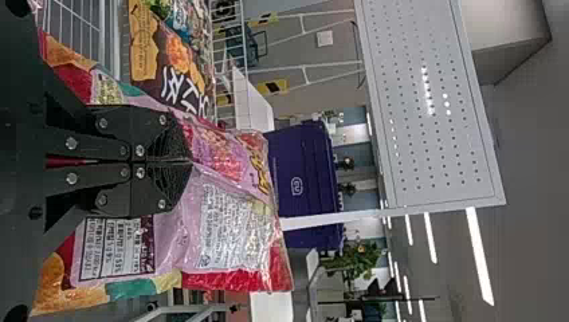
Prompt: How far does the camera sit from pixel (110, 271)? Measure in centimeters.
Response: 17.6

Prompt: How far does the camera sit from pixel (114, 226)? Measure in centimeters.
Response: 17.8

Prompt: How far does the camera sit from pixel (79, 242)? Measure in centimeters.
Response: 16.6

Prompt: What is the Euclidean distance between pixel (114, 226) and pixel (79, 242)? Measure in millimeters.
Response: 19

